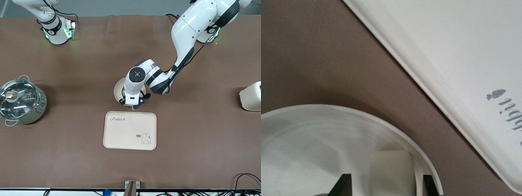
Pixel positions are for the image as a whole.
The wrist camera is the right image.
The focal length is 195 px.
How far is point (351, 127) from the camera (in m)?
0.16
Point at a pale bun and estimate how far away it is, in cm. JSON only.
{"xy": [392, 191], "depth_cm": 14.4}
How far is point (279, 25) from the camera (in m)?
0.14
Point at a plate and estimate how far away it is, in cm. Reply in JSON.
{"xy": [297, 146], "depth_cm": 16.5}
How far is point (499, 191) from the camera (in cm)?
19.8
